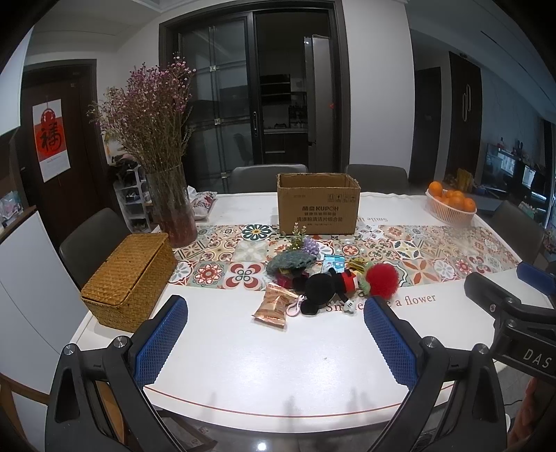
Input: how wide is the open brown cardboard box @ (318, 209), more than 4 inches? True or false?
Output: true
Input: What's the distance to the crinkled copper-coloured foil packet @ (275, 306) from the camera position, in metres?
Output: 0.383 metres
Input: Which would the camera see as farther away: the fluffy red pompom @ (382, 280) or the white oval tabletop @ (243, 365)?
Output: the fluffy red pompom
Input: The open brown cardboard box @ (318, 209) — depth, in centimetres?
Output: 58.8 centimetres
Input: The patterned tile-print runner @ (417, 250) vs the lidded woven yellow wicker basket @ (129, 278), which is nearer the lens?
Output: the lidded woven yellow wicker basket
